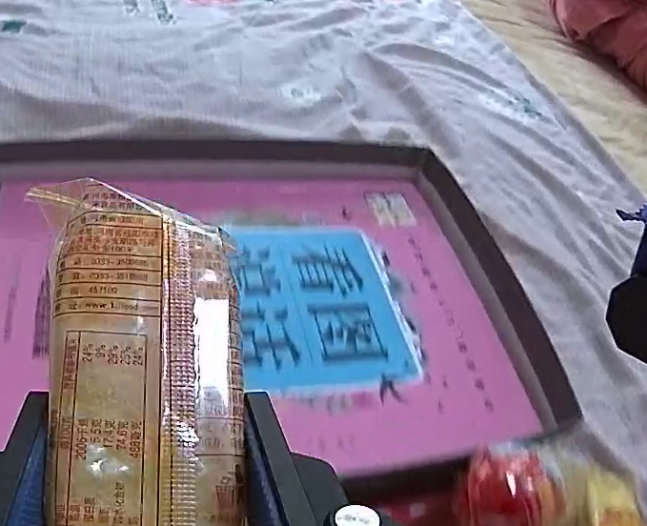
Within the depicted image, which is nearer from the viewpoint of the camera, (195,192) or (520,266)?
(195,192)

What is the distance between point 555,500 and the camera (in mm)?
214

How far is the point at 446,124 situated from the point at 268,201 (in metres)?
0.204

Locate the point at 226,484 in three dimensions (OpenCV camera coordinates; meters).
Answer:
(-0.016, 0.040, 0.100)

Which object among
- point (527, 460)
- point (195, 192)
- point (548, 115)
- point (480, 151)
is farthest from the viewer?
point (548, 115)

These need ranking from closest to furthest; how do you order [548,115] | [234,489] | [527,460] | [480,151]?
[234,489] → [527,460] → [480,151] → [548,115]

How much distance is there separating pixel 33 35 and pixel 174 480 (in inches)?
19.96

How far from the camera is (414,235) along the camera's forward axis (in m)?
0.387

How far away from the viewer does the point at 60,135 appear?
37.2cm

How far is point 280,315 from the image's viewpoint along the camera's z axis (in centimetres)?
31.2

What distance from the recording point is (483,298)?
356mm

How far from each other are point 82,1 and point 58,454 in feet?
1.930

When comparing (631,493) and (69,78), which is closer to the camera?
(631,493)

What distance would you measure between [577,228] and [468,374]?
20.7cm

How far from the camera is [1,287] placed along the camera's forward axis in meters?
0.275

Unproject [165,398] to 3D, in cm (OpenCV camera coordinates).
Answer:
(-2.9, 2.5, 10.4)

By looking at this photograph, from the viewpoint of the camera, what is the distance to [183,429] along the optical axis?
10.3 centimetres

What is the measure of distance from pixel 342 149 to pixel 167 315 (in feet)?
0.991

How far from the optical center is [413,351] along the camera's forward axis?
317 millimetres

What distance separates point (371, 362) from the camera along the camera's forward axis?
1.000 ft

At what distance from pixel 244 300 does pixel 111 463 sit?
21.8cm

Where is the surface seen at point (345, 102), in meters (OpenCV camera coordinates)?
(0.022, -0.132, 0.480)

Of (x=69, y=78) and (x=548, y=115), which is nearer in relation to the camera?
(x=69, y=78)
